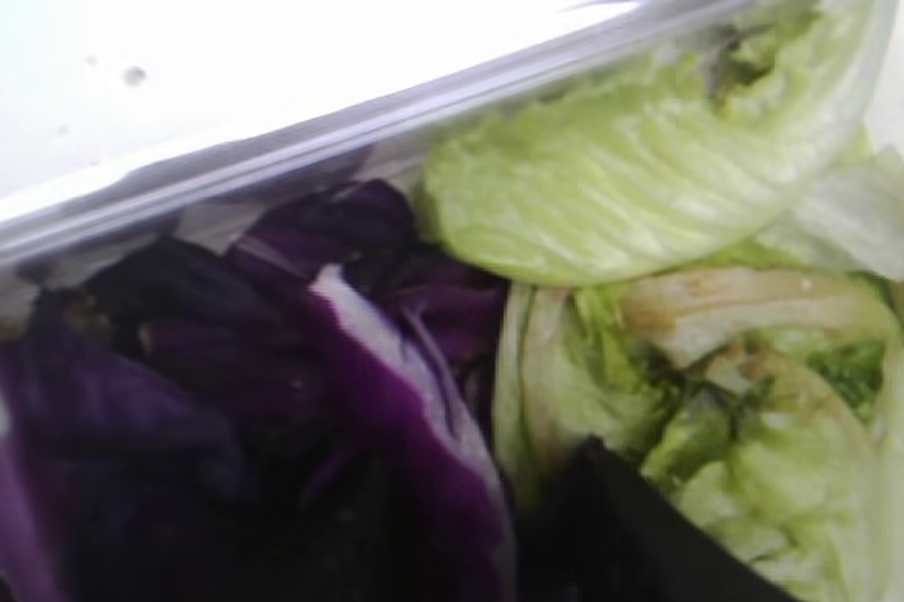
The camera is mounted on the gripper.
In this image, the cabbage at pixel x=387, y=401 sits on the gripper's left.
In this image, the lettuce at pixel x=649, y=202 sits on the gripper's right.
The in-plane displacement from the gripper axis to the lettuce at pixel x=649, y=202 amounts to 2.5cm to the right and 4.7cm up.
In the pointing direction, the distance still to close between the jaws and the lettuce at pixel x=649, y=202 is 1.2cm.
